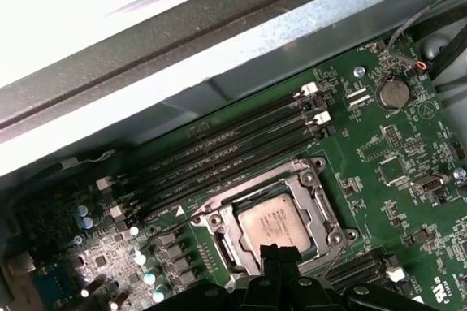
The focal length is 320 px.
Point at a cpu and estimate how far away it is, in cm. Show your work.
Location: (276, 224)
Opposite edges: (247, 241), (300, 219)
Apparent size = √((300 - 247)² + (241 - 219)²) = 57 px
True size ≈ 3.9 cm
Distance = focal length · true size / apparent size = 320 · 3.9 / 57 = 21.9 cm
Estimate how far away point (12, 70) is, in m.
0.25
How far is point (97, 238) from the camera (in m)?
0.23
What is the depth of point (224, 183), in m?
0.22
